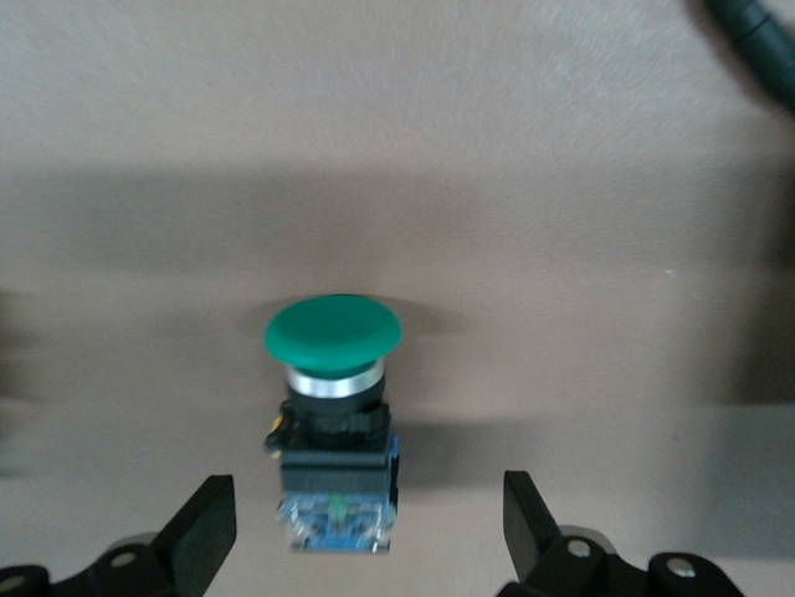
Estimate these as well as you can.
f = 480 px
From the fingertips, the distance to the green-capped button at <332, 411> comes to 2 in.
